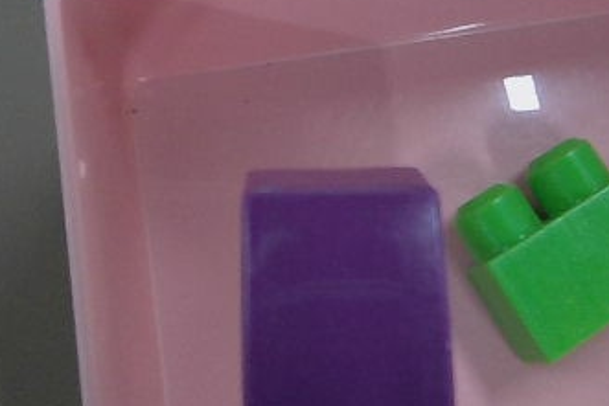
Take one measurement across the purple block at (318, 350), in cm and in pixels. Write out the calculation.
Real size ≈ 2.8 cm
Opposite edges: (245, 351), (449, 349)
Size in pixels = sqrt((449 - 245)^2 + (351 - 349)^2) = 204 px
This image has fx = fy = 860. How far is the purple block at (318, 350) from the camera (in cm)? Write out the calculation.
Depth = focal length * real size / size in pixels = 860 * 2.8 / 204 = 11.8 cm
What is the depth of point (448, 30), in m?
0.339
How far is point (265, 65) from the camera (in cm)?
33.6
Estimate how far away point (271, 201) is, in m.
0.119
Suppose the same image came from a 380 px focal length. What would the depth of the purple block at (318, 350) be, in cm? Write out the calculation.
Depth = focal length * real size / size in pixels = 380 * 2.8 / 204 = 5.2 cm
